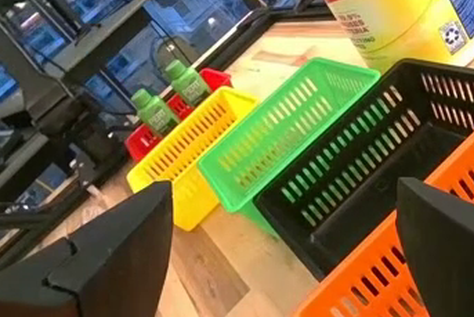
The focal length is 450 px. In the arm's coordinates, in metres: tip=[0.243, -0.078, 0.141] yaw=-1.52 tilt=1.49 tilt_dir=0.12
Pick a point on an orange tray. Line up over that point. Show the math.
Orange tray: at (383, 295)
Going straight down, the gripper lands: below the image
Gap right in the image ≈ -0.023 m
Gap up in the image ≈ 0.071 m
Image right, in the arm's axes = (cos(yaw), sin(yaw)) = (cos(-1.52), sin(-1.52)) = (0.051, -0.999)
Image up, in the arm's axes = (-sin(yaw), cos(yaw)) = (0.999, 0.051)
Move = gap right × image right + gap up × image up = -0.023 × (0.051, -0.999) + 0.071 × (0.999, 0.051) = (0.070, 0.027) m
Goal = tip + move = (0.243, -0.078) + (0.070, 0.027) = (0.313, -0.051) m
Distance to move = √(0.070² + 0.027²) = 0.075 m
Lined up before moving (within 0.02 m)? 0.075 ≥ 0.02, so no
